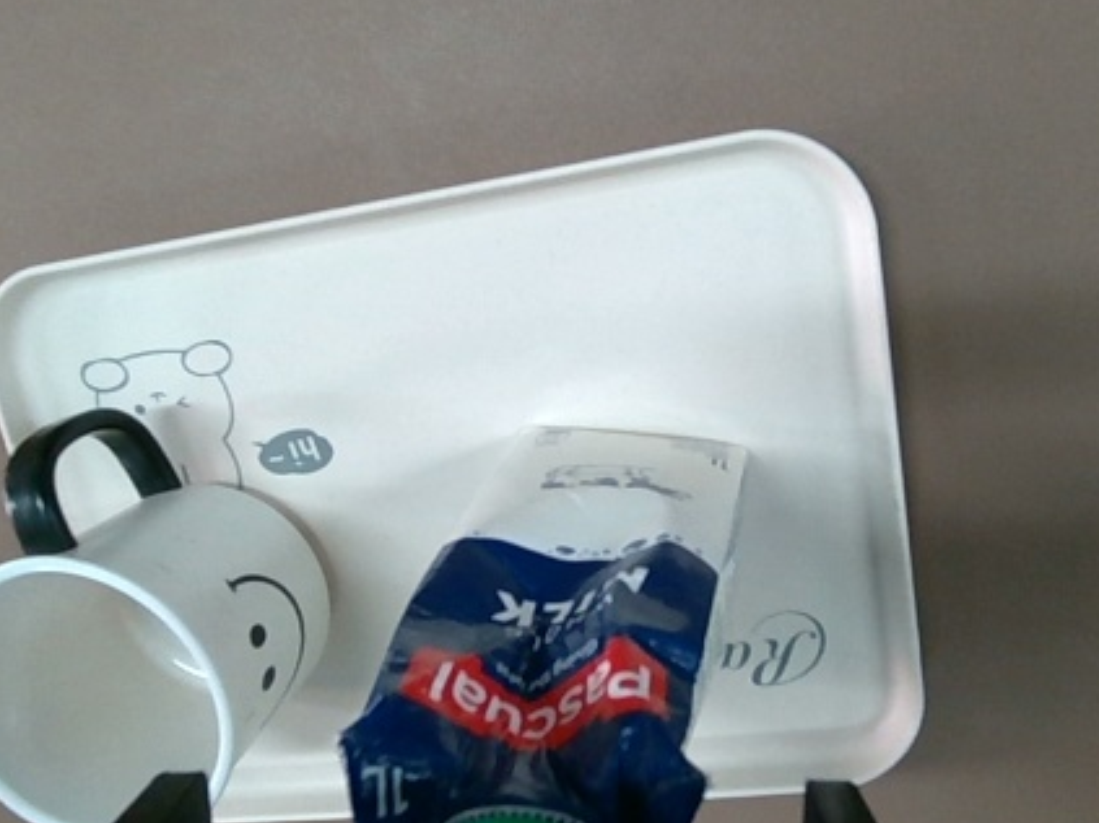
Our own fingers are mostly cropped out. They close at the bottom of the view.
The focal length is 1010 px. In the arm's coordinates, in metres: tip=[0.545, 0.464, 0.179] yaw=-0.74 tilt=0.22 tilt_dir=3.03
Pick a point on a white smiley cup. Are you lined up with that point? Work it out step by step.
White smiley cup: at (123, 655)
Spot straight below the gripper: (517, 805)
Error right in the picture ~ -0.185 m
Error up in the picture ~ -0.063 m, after correcting for the viewing angle (in raw pixels, the point is above the landing spot)
Picture right, in the arm's axes = (cos(yaw), sin(yaw)) = (cos(-0.74), sin(-0.74)) = (0.738, -0.674)
Picture up, in the arm's axes = (-sin(yaw), cos(yaw)) = (0.674, 0.738)
Move = error right * picture right + error up * picture up = -0.185 * (0.738, -0.674) + (-0.063) * (0.674, 0.738) = (-0.179, 0.078) m
Target = tip + move = (0.545, 0.464) + (-0.179, 0.078) = (0.366, 0.542) m
Length of the move = sqrt((-0.179)**2 + 0.078**2) = 0.195 m
Lined up (within 0.02 m)? 0.195 >= 0.02, so no
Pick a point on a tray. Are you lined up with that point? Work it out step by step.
Tray: at (344, 364)
Spot straight below the gripper: (517, 805)
Error right in the picture ~ -0.101 m
Error up in the picture ~ 0.041 m
Picture right, in the arm's axes = (cos(yaw), sin(yaw)) = (cos(-0.74), sin(-0.74)) = (0.738, -0.674)
Picture up, in the arm's axes = (-sin(yaw), cos(yaw)) = (0.674, 0.738)
Move = error right * picture right + error up * picture up = -0.101 * (0.738, -0.674) + 0.041 * (0.674, 0.738) = (-0.047, 0.098) m
Target = tip + move = (0.545, 0.464) + (-0.047, 0.098) = (0.498, 0.562) m
Length of the move = sqrt((-0.047)**2 + 0.098**2) = 0.109 m
Lined up (within 0.02 m)? 0.109 >= 0.02, so no
